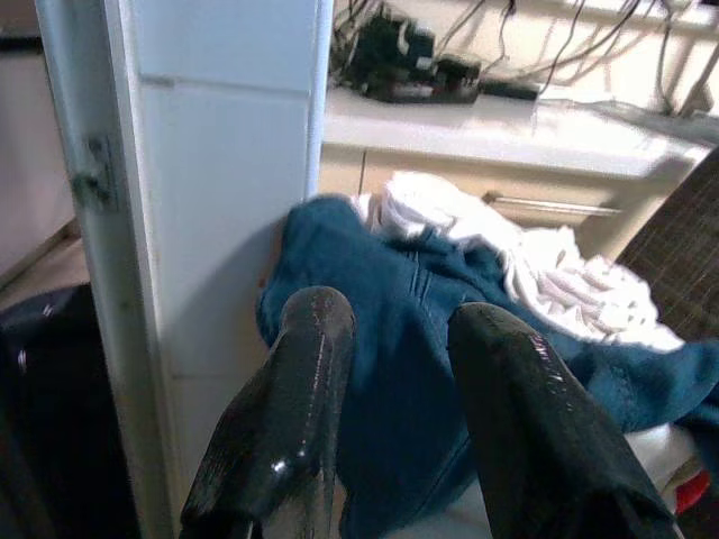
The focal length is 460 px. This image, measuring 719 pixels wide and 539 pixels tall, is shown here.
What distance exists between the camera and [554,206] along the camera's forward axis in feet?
2.257

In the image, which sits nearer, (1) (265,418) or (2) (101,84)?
(1) (265,418)

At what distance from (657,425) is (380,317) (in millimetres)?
168

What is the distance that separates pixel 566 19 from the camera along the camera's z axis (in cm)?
91.7

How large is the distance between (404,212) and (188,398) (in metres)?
0.298

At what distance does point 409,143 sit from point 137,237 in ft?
1.239

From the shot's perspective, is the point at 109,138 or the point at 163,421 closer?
the point at 109,138

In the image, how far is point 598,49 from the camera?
0.941 meters

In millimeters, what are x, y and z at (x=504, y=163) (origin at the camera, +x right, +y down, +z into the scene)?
(202, -151, 650)

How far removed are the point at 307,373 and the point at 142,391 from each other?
0.467 metres

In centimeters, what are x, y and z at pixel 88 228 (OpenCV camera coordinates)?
(-21.4, -3.2, 35.4)

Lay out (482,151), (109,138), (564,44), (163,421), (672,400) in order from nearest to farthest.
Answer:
(672,400) < (109,138) < (163,421) < (482,151) < (564,44)

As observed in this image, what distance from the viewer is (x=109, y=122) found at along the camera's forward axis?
0.311 meters

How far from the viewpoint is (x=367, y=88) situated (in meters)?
0.753

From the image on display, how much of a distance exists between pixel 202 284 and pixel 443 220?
0.227 m

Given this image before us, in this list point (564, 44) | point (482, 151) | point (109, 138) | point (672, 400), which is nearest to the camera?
point (672, 400)

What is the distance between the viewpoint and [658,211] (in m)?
0.546

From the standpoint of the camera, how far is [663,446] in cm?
28.1

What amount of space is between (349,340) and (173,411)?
0.472 m

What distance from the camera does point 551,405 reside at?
0.206 ft

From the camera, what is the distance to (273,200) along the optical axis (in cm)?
37.0

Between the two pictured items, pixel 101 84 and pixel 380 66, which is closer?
pixel 101 84

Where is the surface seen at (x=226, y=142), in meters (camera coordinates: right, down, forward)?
(-0.101, -0.094, 0.336)
